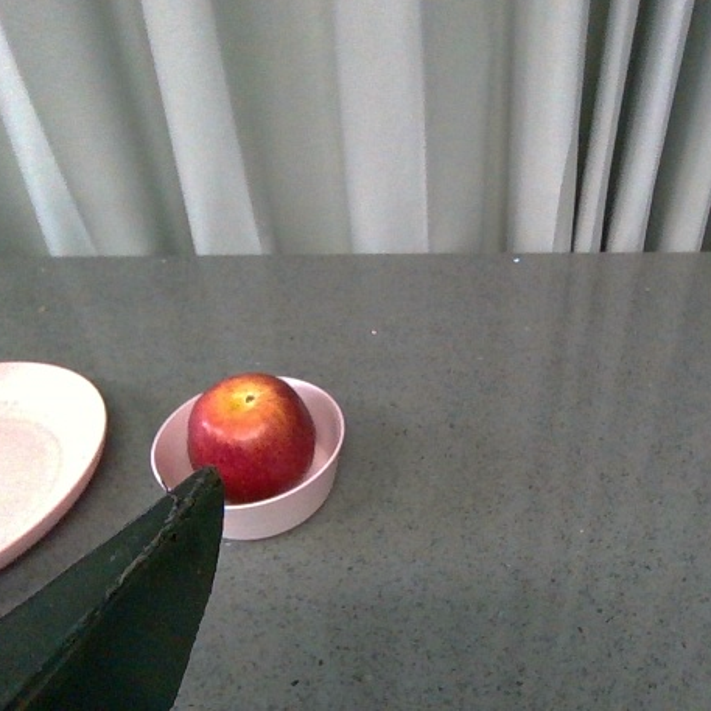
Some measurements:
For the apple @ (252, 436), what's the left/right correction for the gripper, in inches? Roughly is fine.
left by 4
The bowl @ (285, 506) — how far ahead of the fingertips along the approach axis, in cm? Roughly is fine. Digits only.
19
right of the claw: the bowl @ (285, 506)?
No
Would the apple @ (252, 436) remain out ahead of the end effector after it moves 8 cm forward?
Yes
